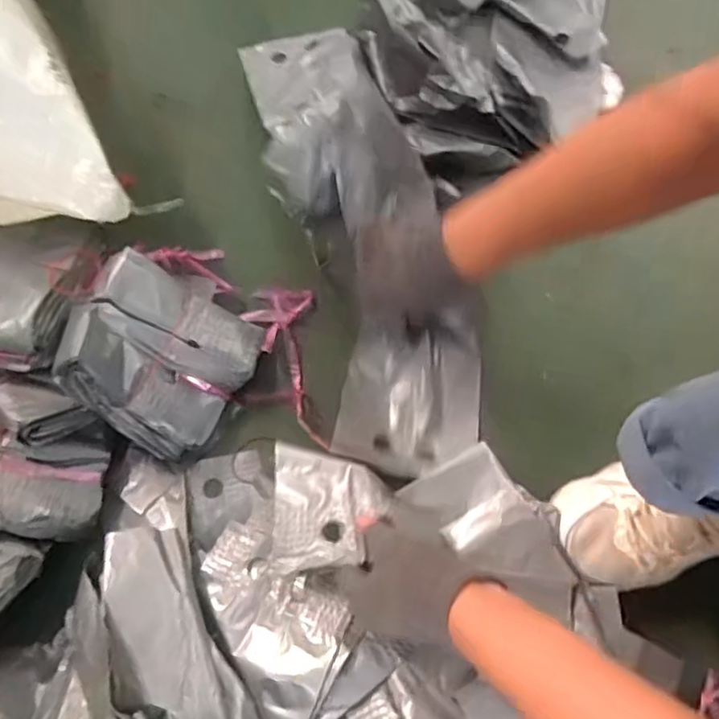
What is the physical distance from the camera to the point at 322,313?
67.1 centimetres

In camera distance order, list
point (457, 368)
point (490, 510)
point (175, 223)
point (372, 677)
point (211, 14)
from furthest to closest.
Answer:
point (211, 14), point (175, 223), point (457, 368), point (490, 510), point (372, 677)

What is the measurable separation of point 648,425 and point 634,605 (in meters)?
0.262

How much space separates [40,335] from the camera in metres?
0.541

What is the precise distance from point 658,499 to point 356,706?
0.278 meters

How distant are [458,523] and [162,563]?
0.833 feet

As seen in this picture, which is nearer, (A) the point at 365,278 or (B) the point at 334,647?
(B) the point at 334,647

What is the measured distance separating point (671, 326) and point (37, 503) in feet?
2.130

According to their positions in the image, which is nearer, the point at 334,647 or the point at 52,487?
the point at 334,647

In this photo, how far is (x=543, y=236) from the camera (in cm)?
44.3

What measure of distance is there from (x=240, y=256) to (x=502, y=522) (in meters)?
0.435

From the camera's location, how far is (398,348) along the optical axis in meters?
0.643

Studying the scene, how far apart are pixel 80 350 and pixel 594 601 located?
1.537ft

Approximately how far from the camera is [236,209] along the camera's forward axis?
748 millimetres

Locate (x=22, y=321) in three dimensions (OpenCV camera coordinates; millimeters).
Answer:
(-288, -33, 532)

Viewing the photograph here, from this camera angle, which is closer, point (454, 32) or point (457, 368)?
point (457, 368)

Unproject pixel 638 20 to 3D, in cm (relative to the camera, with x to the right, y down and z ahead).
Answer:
(48.7, -59.1, 108.4)

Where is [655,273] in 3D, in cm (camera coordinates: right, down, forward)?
(30.5, -8.8, 64.2)

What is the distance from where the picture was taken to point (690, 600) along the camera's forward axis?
1.867ft

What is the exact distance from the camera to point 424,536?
1.619 ft

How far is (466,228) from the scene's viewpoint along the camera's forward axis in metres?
0.461

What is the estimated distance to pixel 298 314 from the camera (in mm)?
669

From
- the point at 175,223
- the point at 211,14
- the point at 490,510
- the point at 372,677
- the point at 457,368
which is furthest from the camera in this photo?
the point at 211,14
